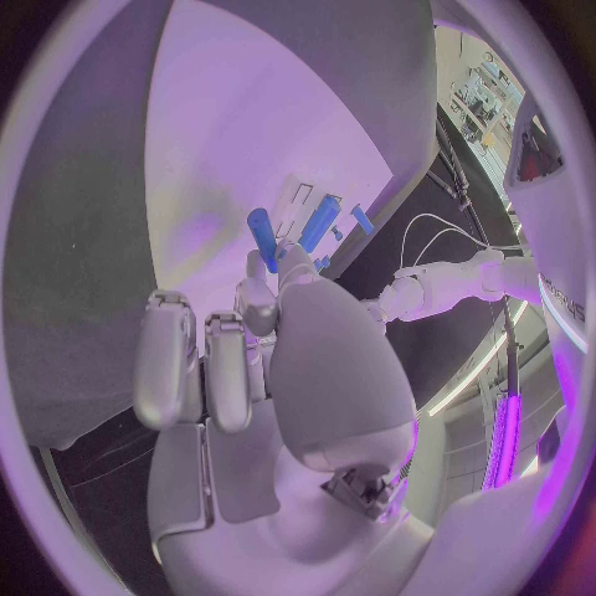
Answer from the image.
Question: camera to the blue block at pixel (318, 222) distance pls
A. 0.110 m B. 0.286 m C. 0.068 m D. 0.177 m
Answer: D

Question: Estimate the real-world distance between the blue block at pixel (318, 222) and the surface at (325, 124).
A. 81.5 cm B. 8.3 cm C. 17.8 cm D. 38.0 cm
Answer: B

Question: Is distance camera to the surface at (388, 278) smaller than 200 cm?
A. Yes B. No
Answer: A

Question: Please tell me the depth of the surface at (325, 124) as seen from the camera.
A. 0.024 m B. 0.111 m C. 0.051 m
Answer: B

